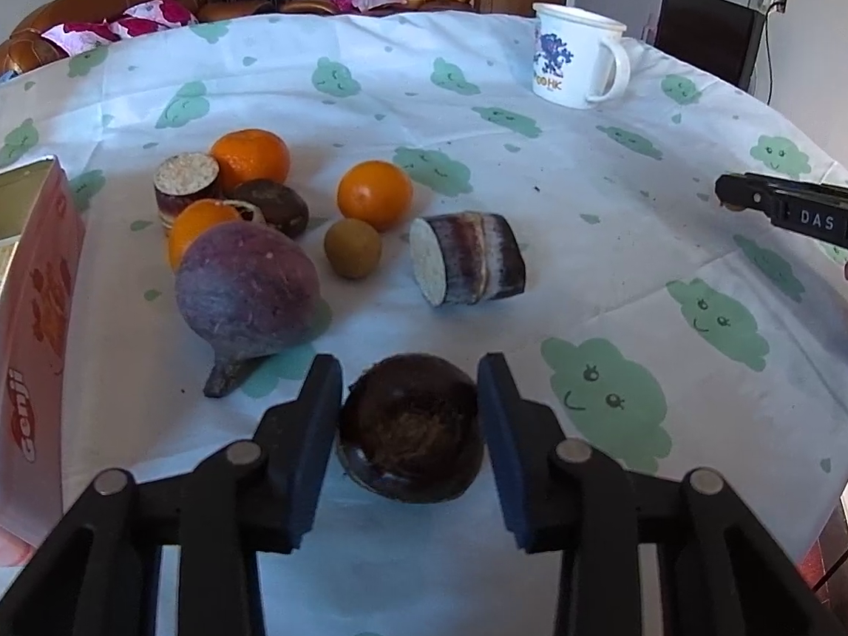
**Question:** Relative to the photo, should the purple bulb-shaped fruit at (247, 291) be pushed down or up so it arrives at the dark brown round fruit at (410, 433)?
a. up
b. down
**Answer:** b

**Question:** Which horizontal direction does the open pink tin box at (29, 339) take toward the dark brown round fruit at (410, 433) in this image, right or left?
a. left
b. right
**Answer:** b

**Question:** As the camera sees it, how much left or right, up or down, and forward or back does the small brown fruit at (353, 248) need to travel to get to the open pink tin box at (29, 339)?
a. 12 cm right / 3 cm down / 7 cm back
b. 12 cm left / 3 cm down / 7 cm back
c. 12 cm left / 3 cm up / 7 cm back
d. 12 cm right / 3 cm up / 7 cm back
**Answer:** b

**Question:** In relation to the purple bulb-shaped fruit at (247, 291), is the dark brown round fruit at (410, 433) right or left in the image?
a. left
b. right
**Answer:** b

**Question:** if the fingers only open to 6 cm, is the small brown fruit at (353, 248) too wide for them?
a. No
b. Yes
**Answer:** a

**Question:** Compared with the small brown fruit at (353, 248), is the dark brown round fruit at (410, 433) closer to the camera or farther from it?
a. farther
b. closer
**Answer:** b

